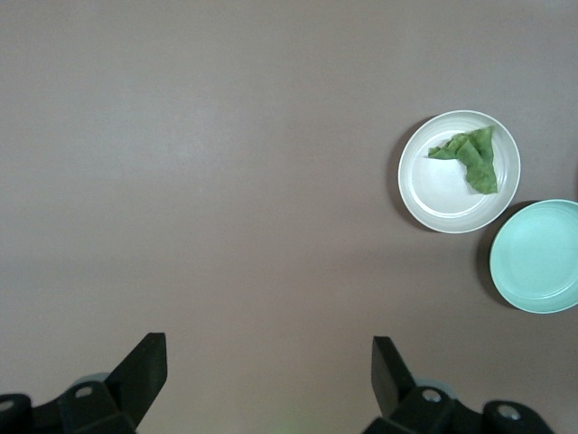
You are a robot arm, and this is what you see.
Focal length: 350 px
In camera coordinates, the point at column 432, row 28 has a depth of 554 mm.
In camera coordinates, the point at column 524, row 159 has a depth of 584 mm.
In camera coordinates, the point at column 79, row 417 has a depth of 93 mm.
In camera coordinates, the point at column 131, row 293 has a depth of 629 mm.
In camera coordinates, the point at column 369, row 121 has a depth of 577 mm.
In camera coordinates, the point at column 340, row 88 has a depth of 569 mm.
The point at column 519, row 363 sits 642 mm from the camera.
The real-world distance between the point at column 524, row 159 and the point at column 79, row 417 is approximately 682 mm.
